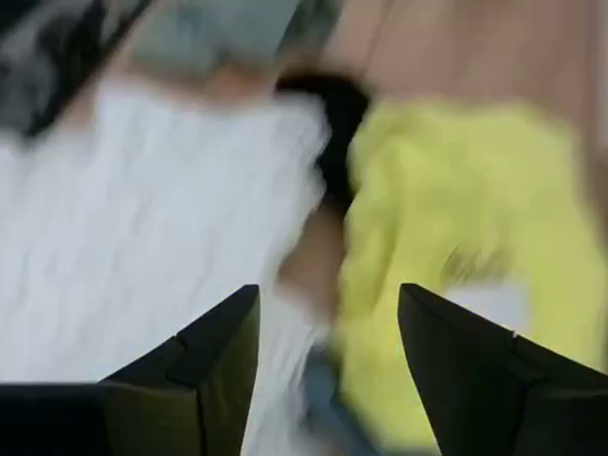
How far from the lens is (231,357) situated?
7.3cm

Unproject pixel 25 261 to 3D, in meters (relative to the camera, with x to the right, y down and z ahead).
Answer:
(-0.139, 0.017, 0.196)

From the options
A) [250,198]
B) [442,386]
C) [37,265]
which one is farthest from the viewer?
[250,198]

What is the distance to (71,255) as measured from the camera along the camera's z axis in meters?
0.203

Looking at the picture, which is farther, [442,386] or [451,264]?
[451,264]

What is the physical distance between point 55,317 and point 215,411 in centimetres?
16.1

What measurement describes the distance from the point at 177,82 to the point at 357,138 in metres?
0.182

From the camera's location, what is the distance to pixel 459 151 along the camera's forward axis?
0.258 m

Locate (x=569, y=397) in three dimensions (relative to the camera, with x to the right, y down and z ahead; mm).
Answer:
(33, 21, 52)

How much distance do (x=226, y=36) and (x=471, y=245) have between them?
0.294 metres

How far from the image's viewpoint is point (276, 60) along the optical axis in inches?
15.51

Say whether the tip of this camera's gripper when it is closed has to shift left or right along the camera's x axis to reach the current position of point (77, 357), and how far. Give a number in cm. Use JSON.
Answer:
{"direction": "left", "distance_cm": 11.1}

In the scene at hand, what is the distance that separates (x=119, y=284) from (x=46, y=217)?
0.056m

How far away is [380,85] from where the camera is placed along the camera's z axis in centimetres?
39.4

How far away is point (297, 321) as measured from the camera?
0.241 meters

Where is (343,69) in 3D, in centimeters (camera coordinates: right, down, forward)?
(3.8, -15.4, 39.7)

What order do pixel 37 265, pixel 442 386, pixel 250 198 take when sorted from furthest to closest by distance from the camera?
pixel 250 198, pixel 37 265, pixel 442 386

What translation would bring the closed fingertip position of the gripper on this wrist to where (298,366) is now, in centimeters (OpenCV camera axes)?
(-1.0, 5.9, 11.8)

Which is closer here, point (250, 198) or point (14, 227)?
point (14, 227)

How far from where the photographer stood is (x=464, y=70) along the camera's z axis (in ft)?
1.357

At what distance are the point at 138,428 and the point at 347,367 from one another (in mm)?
195

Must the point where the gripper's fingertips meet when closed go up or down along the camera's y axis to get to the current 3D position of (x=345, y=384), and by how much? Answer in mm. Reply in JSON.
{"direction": "down", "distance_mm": 66}

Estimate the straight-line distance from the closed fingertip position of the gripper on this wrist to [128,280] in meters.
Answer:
0.136

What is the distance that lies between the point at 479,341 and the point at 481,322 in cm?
1.1

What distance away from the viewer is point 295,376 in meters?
0.226

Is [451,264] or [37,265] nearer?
[37,265]

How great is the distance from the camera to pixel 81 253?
205 mm
